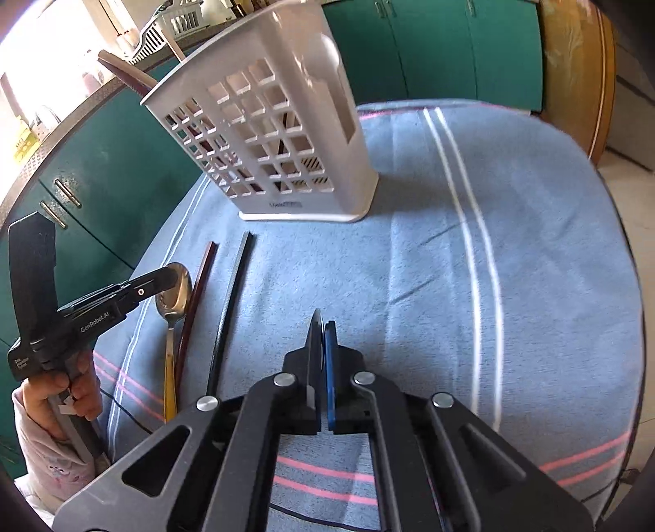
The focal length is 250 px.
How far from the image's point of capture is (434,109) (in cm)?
21.9

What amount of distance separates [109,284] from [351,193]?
0.63 metres

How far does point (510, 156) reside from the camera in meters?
0.16

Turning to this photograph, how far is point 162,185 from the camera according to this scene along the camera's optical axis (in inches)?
22.24

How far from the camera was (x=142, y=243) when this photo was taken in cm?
54.2

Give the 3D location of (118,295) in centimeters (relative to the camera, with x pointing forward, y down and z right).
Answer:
(13.8, 2.2, -15.1)

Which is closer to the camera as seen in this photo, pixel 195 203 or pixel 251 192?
pixel 251 192

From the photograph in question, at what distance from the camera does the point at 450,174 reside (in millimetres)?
179

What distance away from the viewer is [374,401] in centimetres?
6.8

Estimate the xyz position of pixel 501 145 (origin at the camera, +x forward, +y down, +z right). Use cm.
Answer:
(17.0, -11.1, 16.3)

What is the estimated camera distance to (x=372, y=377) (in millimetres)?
79

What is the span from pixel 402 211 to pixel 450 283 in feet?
0.23

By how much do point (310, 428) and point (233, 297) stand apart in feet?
0.48

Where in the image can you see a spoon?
[318,316]

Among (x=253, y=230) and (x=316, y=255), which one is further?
(x=253, y=230)

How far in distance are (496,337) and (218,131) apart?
21.7 centimetres

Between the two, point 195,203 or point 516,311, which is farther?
point 195,203

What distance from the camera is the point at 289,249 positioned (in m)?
0.20
